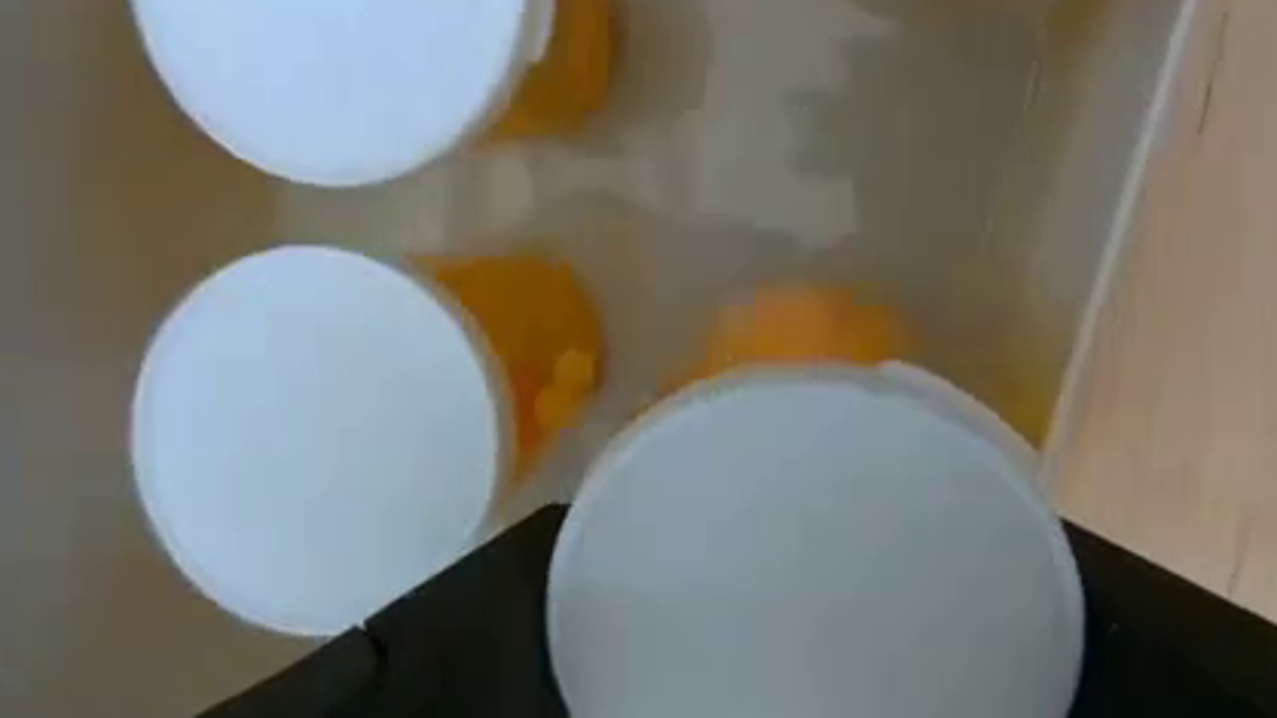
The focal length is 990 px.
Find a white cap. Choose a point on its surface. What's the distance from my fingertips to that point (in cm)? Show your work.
Where the fingertips would meet: pixel (758, 549), depth ≈ 11.0 cm
White cap: pixel (594, 618), depth ≈ 8.2 cm
Forward = object depth - fingertip depth = 8.2 - 11.0 = -2.8 cm
Right of the fingertips ≈ -1.6 cm
Down from the fingertips ≈ 0.1 cm
Distance = √(forward² + right² + down²) = √((-2.8)² + (-1.6)² + 0.1²) = 3.2 cm
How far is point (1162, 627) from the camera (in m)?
0.074
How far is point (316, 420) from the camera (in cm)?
11.0
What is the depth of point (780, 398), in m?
0.079
